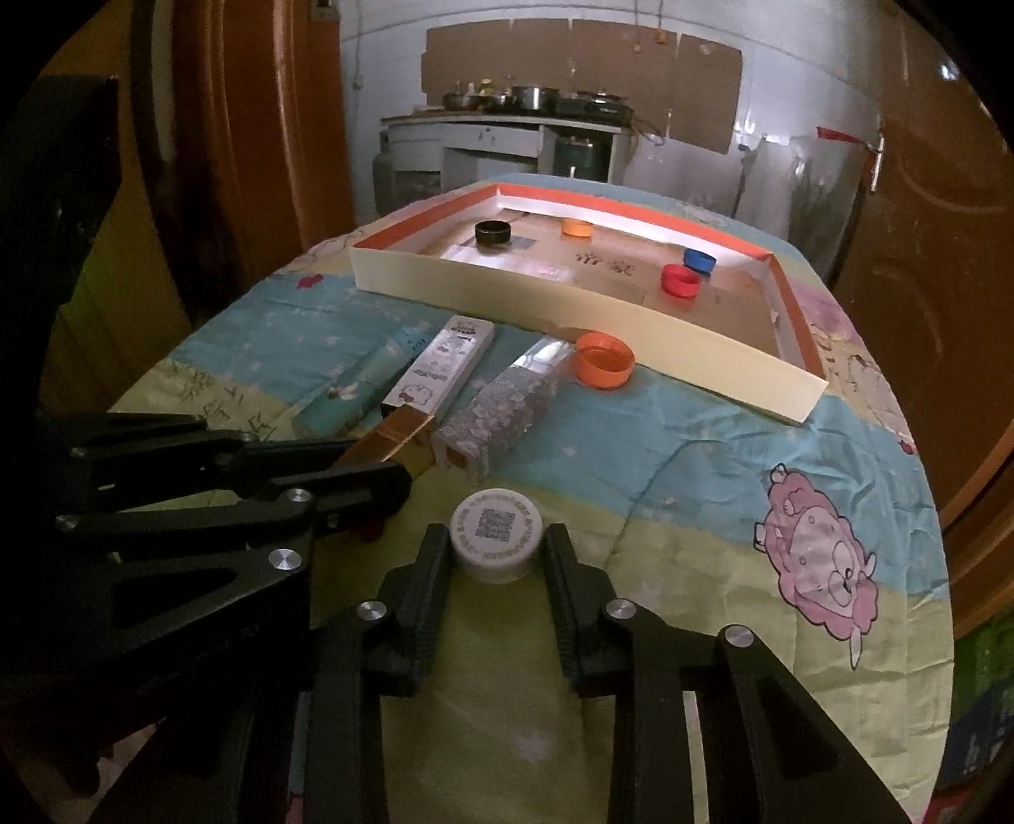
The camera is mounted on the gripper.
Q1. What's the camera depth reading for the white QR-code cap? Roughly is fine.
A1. roughly 12 cm

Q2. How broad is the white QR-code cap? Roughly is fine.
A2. roughly 3 cm

